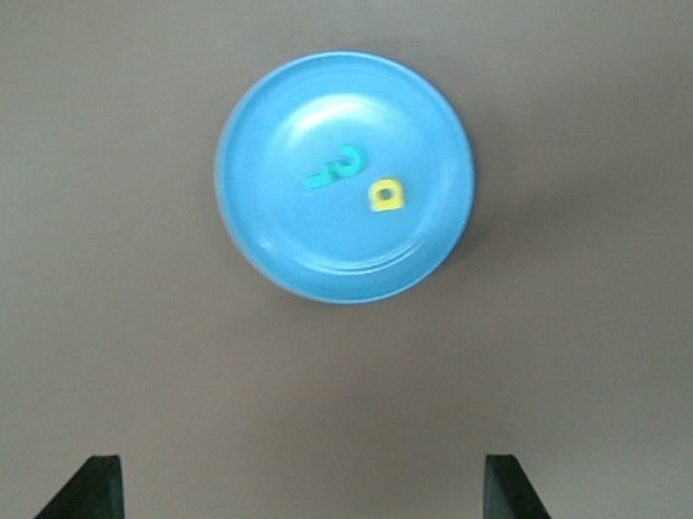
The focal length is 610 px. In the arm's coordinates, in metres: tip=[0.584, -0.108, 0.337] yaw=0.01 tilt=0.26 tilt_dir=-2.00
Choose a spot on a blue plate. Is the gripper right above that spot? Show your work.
Blue plate: pixel (292, 261)
Where the gripper would land: (377, 181)
Error right in the image ≈ -0.070 m
Error up in the image ≈ -0.066 m
Image right, in the arm's axes = (cos(yaw), sin(yaw)) = (cos(0.01), sin(0.01)) = (1.000, 0.010)
Image up, in the arm's axes = (-sin(yaw), cos(yaw)) = (-0.010, 1.000)
Move = error right × image right + error up × image up = -0.070 × (1.000, 0.010) + (-0.066) × (-0.010, 1.000) = (-0.069, -0.067) m
Target = tip + move = (0.584, -0.108) + (-0.069, -0.067) = (0.515, -0.175) m
Length of the move = √((-0.069)² + (-0.067)²) = 0.096 m
Lined up (within 0.02 m)? 0.096 ≥ 0.02, so no
